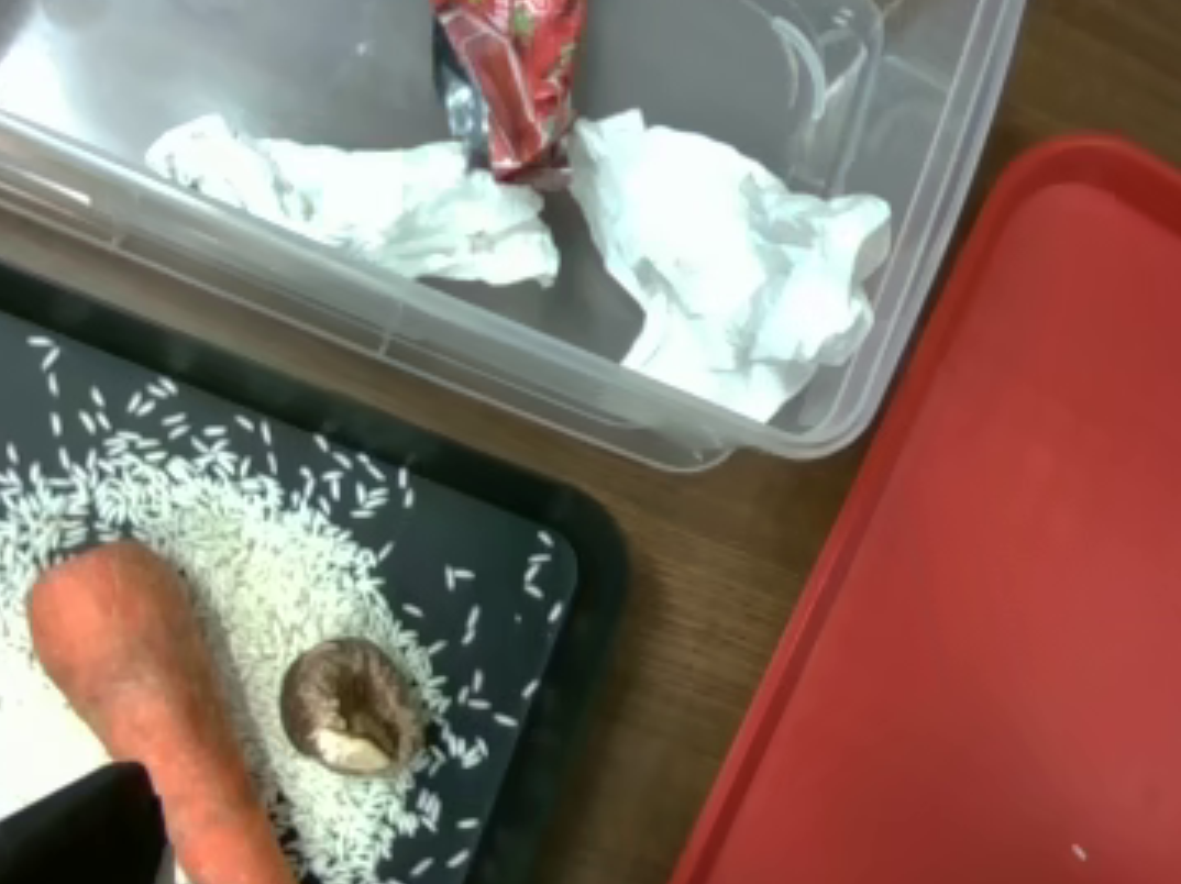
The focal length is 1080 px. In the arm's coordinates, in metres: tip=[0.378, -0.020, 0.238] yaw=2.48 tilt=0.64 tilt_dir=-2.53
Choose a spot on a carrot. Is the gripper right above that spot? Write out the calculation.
Carrot: pixel (117, 631)
Where the gripper would land: (516, 661)
Offset right in the picture ≈ -0.106 m
Offset up in the picture ≈ 0.009 m
Picture right, in the arm's axes = (cos(yaw), sin(yaw)) = (cos(2.48), sin(2.48)) = (-0.789, 0.614)
Picture up, in the arm's axes = (-sin(yaw), cos(yaw)) = (-0.614, -0.789)
Move = offset right * picture right + offset up * picture up = -0.106 * (-0.789, 0.614) + 0.009 * (-0.614, -0.789) = (0.078, -0.072) m
New position = tip + move = (0.378, -0.020) + (0.078, -0.072) = (0.456, -0.092) m
Length of the move = sqrt(0.078^2 + (-0.072)^2) = 0.106 m
Lined up (within 0.02 m)? 0.106 >= 0.02, so no
